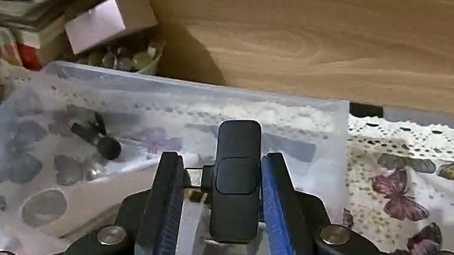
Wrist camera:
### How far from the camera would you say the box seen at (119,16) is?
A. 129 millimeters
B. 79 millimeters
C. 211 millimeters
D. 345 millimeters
D

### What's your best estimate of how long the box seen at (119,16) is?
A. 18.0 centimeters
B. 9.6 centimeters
B

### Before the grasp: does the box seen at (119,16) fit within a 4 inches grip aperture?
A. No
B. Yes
B

